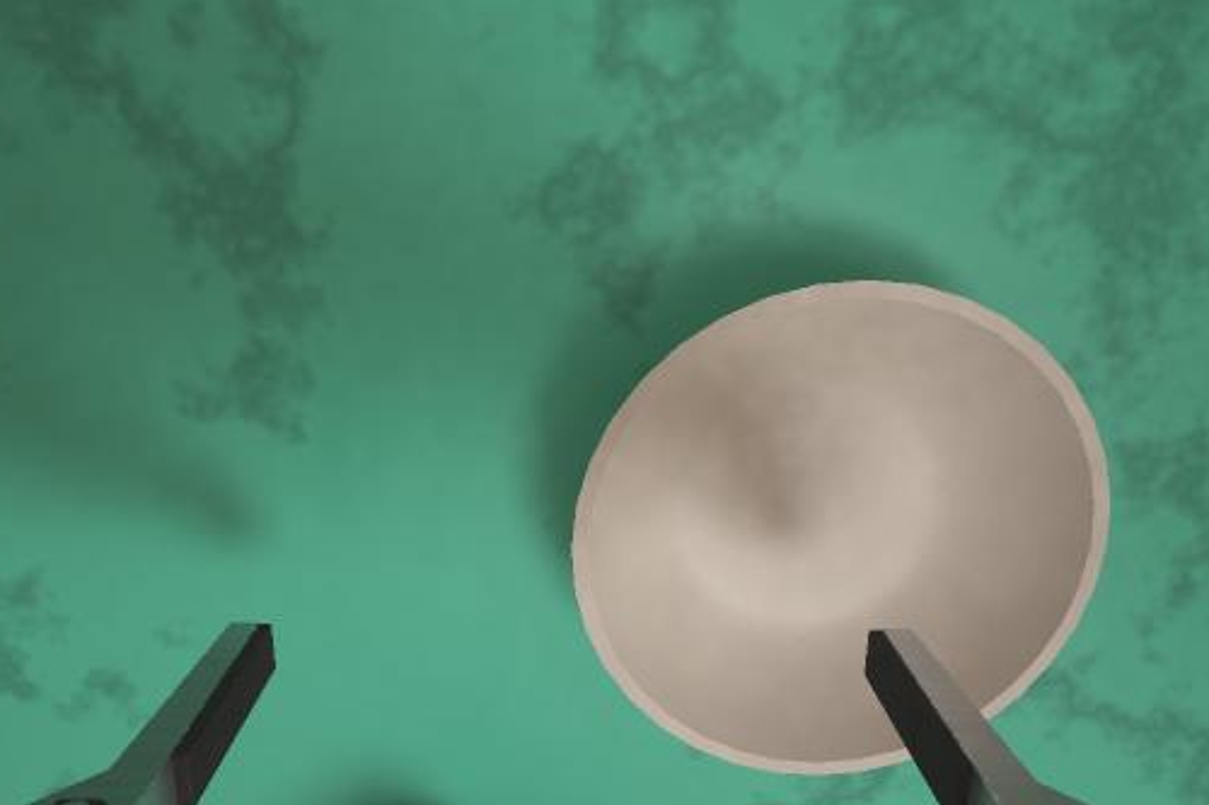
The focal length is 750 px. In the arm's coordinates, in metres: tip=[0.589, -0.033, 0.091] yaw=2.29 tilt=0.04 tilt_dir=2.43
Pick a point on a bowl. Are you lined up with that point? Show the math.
Bowl: at (837, 520)
Going straight down, the gripper lands at: (562, 562)
Gap right in the picture: about 0.059 m
Gap up in the picture: about 0.011 m
Picture right, in the arm's axes = (cos(yaw), sin(yaw)) = (cos(2.29), sin(2.29)) = (-0.659, 0.752)
Picture up, in the arm's axes = (-sin(yaw), cos(yaw)) = (-0.752, -0.659)
Move = gap right * picture right + gap up * picture up = 0.059 * (-0.659, 0.752) + 0.011 * (-0.752, -0.659) = (-0.047, 0.037) m
New position = tip + move = (0.589, -0.033) + (-0.047, 0.037) = (0.542, 0.004) m
Distance to move = sqrt((-0.047)^2 + 0.037^2) = 0.060 m
Lined up (within 0.02 m)? 0.060 >= 0.02, so no
